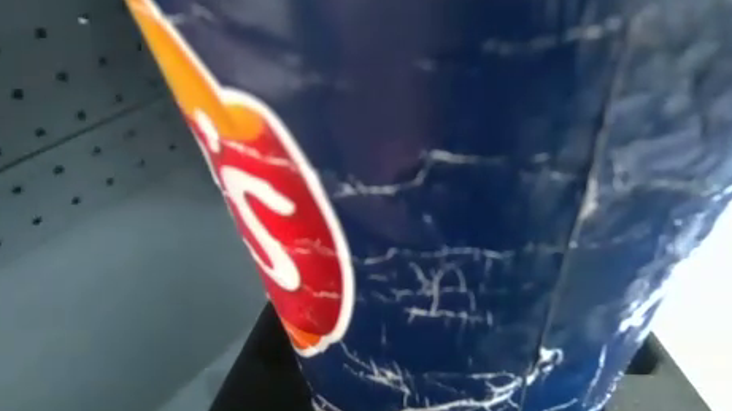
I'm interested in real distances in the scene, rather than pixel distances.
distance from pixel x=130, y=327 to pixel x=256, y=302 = 0.063 m.
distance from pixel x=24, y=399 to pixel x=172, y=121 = 0.194 m.
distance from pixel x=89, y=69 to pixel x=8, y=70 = 0.040 m.
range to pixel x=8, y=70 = 0.281 m.
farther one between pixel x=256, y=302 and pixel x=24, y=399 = Pixel x=256, y=302.
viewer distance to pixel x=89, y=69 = 0.311 m.
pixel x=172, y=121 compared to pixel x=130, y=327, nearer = Pixel x=130, y=327.
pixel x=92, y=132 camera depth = 0.327 m.
